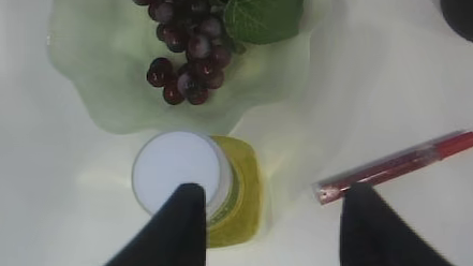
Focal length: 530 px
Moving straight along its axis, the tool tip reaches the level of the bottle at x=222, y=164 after 9.6 cm.
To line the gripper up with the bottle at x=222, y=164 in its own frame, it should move 2.0 cm to the left and 4.1 cm down.
